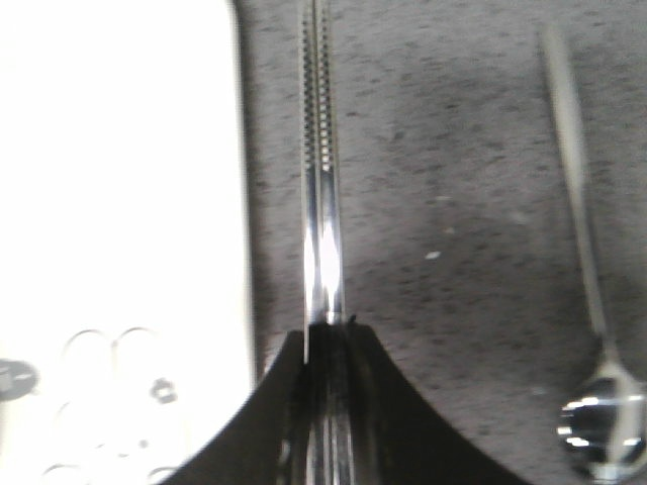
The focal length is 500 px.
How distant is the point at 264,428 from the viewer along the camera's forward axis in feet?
0.246

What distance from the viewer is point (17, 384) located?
21.7 centimetres

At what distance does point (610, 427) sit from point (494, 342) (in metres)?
0.053

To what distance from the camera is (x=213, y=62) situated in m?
0.217

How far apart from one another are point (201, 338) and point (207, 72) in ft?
0.376

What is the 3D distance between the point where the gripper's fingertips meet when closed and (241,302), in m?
0.091

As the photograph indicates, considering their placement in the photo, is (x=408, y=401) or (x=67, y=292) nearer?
(x=408, y=401)

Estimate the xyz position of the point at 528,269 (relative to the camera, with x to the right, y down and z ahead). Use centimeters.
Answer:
(8.3, 1.5, 20.0)

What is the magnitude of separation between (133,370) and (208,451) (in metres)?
0.159

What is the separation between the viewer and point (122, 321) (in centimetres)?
21.4

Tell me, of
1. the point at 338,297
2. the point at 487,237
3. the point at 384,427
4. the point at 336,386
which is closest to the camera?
the point at 384,427

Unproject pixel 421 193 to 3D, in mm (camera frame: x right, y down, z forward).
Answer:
(42, -15, 207)

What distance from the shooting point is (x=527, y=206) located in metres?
0.202

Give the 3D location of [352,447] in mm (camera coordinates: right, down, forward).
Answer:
(5, 37, 85)

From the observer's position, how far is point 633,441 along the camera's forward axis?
191 mm

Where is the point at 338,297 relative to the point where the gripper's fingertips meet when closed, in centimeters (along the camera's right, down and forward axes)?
(0.2, -1.5, 1.1)

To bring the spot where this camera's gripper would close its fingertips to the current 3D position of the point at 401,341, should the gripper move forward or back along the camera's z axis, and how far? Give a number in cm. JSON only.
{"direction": "forward", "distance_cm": 8.7}

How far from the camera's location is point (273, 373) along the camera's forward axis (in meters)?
0.093

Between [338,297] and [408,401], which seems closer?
[408,401]

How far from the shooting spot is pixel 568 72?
0.204m

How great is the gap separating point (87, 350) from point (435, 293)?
0.149 meters

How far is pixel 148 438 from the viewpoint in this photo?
210 mm

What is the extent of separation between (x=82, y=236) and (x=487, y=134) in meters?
0.178

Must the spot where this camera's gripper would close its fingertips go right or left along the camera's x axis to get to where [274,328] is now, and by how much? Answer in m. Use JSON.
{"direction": "left", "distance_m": 0.022}

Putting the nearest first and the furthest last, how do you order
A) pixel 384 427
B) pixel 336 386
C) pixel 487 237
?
pixel 384 427 < pixel 336 386 < pixel 487 237

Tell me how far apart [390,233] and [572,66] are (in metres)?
0.100

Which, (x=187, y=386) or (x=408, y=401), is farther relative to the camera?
(x=187, y=386)
